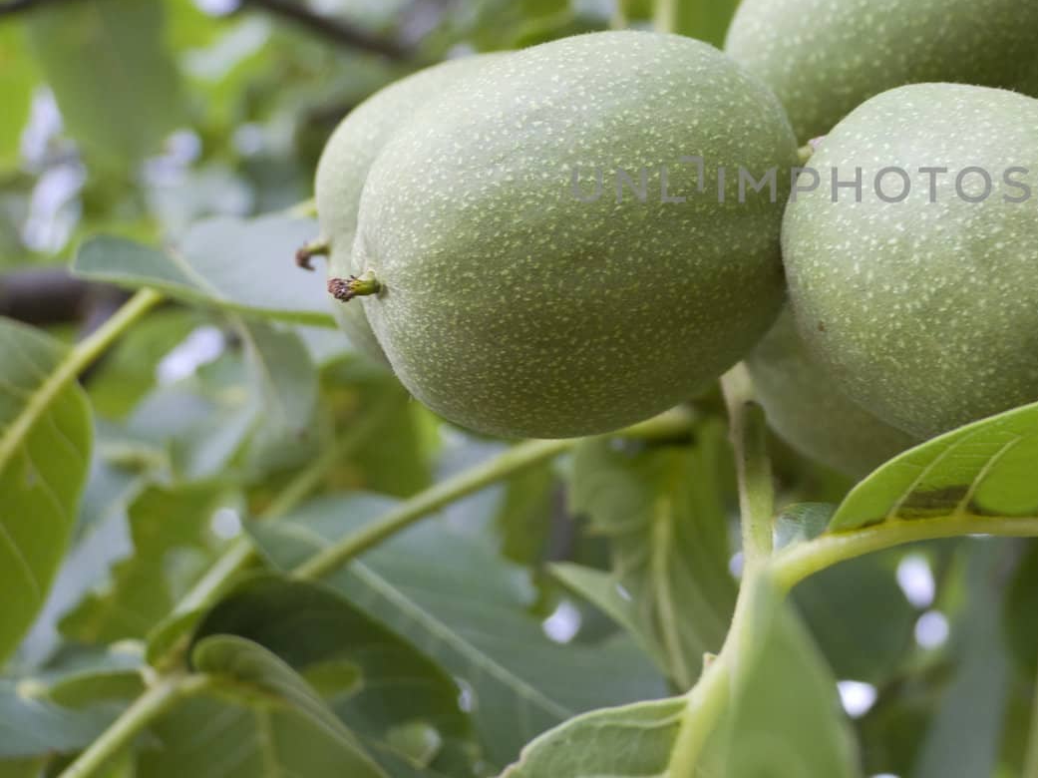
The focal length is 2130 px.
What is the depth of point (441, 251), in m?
0.214
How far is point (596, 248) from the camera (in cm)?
21.5
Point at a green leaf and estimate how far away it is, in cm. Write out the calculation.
Location: (465, 620)
Edge pixels: (295, 512), (650, 697)
Span in the image = sqrt((650 - 295)**2 + (697 - 512)**2) = 400 px
True span ~ 5.2 cm
Distance from the camera = focal length * true span / span in the image = 2130 * 5.2 / 400 = 27.7 cm
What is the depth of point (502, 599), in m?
0.281
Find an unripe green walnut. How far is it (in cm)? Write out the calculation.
Location: (576, 251)
Edge pixels: (388, 351), (781, 108)
Span in the image = sqrt((781 - 388)**2 + (351 - 108)**2) = 462 px
True span ~ 4.7 cm
Distance from the camera = focal length * true span / span in the image = 2130 * 4.7 / 462 = 21.7 cm
